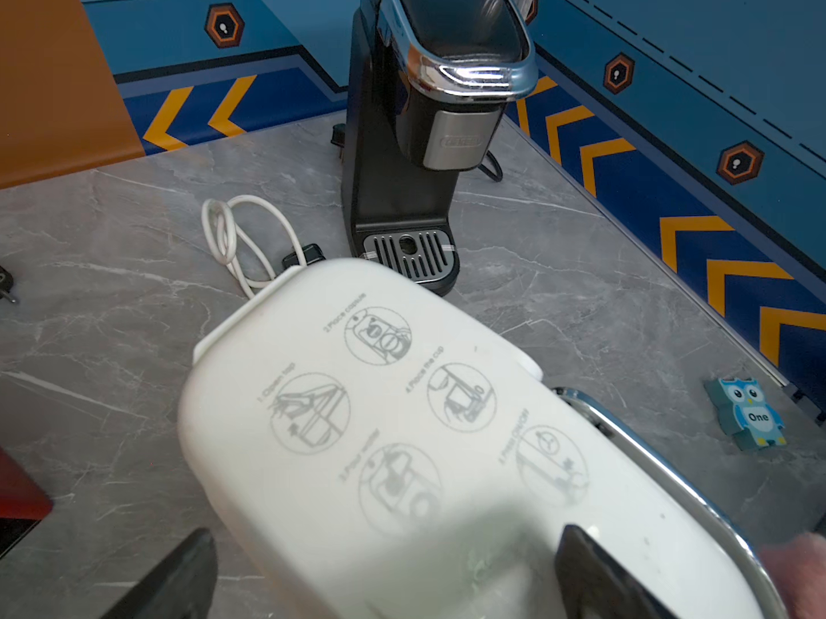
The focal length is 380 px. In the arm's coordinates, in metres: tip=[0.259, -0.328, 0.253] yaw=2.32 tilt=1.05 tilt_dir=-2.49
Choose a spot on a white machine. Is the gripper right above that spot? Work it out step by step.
White machine: at (395, 466)
Spot straight below the gripper: (388, 548)
Gap right in the picture ~ 0.002 m
Gap up in the picture ~ 0.018 m
Picture right, in the arm's axes = (cos(yaw), sin(yaw)) = (cos(2.32), sin(2.32)) = (-0.681, 0.732)
Picture up, in the arm's axes = (-sin(yaw), cos(yaw)) = (-0.732, -0.681)
Move = gap right * picture right + gap up * picture up = 0.002 * (-0.681, 0.732) + 0.018 * (-0.732, -0.681) = (-0.015, -0.011) m
Goal = tip + move = (0.259, -0.328) + (-0.015, -0.011) = (0.244, -0.339) m
Distance to move = sqrt((-0.015)**2 + (-0.011)**2) = 0.019 m
Lined up (within 0.02 m)? 0.019 < 0.02, so yes
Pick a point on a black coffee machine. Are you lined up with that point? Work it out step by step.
Black coffee machine: at (441, 51)
Spot straight below the gripper: (388, 548)
Gap right in the picture ~ 0.034 m
Gap up in the picture ~ 0.259 m
Picture right, in the arm's axes = (cos(yaw), sin(yaw)) = (cos(2.32), sin(2.32)) = (-0.681, 0.732)
Picture up, in the arm's axes = (-sin(yaw), cos(yaw)) = (-0.732, -0.681)
Move = gap right * picture right + gap up * picture up = 0.034 * (-0.681, 0.732) + 0.259 * (-0.732, -0.681) = (-0.213, -0.151) m
Goal = tip + move = (0.259, -0.328) + (-0.213, -0.151) = (0.046, -0.479) m
Distance to move = sqrt((-0.213)**2 + (-0.151)**2) = 0.261 m
Lined up (within 0.02 m)? 0.261 >= 0.02, so no
